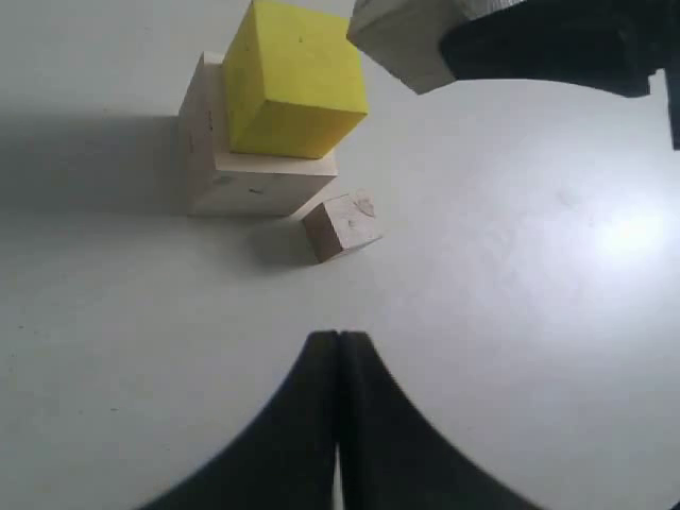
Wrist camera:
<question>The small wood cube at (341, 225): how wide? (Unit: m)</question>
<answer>Approximately 0.05 metres.</answer>
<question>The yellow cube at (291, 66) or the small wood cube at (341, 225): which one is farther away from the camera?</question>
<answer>The small wood cube.</answer>
